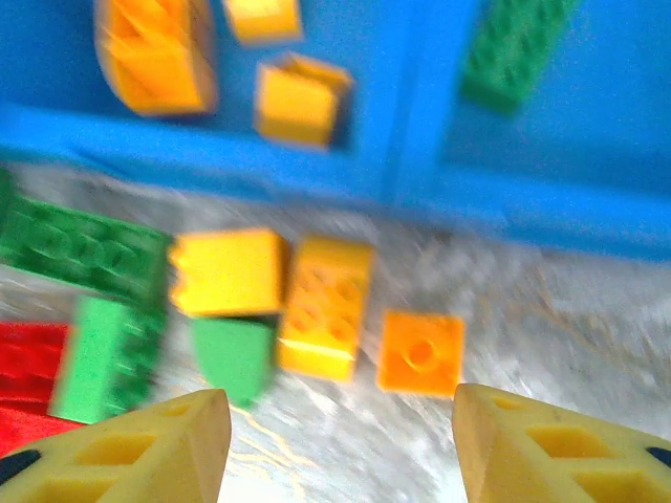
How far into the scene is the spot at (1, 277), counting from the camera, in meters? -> I'd say 0.199 m.
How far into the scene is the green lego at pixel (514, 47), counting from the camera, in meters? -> I'd say 0.178 m.
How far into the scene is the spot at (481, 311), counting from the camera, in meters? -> I'd say 0.185 m.
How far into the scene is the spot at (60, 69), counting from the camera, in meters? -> I'd say 0.176 m.
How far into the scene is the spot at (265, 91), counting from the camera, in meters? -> I'd say 0.169 m.
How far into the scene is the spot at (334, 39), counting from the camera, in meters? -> I'd say 0.201 m.
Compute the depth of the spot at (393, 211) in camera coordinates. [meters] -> Approximately 0.163 m.
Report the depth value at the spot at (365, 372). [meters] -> Its depth is about 0.185 m.
